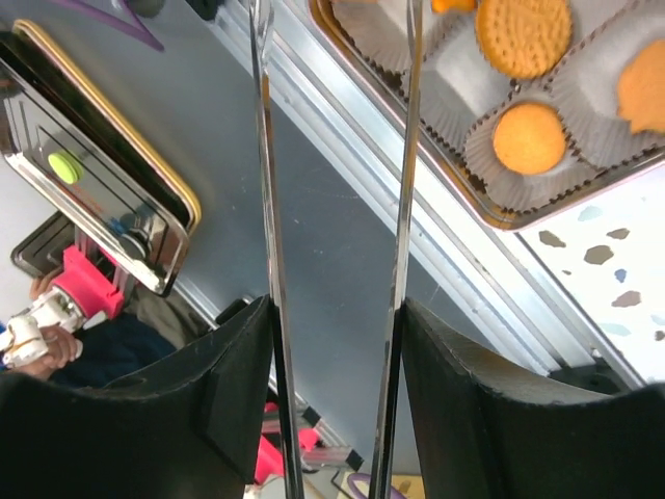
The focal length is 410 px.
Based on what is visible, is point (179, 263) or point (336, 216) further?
point (179, 263)

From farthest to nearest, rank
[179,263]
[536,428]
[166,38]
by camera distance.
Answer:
1. [179,263]
2. [166,38]
3. [536,428]

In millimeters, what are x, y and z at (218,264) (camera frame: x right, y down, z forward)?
(-174, 12, 583)

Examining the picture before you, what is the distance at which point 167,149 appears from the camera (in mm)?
476

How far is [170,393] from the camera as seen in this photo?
6.1 cm

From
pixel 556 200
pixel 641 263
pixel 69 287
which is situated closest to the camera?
pixel 556 200

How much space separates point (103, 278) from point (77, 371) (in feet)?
0.69

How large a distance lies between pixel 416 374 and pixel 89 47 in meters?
0.52

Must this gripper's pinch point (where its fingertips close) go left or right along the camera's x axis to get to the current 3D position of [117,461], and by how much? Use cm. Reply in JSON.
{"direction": "left", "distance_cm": 2.6}

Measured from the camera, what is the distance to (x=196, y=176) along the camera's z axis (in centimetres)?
47.8

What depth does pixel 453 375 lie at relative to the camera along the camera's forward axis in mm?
79

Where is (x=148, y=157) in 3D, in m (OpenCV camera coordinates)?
(-0.230, -0.117, 0.484)

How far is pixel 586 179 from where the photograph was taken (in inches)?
8.51

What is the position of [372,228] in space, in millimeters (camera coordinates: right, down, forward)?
(29, -25, 373)

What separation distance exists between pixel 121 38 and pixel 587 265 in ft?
1.55

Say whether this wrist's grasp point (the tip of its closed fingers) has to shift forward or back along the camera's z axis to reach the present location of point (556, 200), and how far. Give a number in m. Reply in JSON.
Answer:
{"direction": "forward", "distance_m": 0.078}

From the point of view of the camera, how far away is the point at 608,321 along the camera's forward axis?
0.985 ft

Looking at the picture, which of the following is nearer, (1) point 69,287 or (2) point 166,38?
(2) point 166,38

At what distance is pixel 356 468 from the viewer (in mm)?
720

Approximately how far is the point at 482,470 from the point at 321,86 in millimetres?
302

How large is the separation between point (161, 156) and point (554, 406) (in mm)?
525

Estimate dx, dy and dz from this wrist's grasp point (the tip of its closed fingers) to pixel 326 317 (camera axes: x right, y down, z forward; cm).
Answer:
(-1.6, 5.8, 35.3)

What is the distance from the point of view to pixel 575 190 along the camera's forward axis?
8.70 inches

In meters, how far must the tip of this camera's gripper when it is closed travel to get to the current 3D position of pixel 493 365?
0.07

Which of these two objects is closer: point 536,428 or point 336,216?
point 536,428

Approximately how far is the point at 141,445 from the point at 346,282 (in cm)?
38.7

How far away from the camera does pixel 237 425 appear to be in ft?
0.31
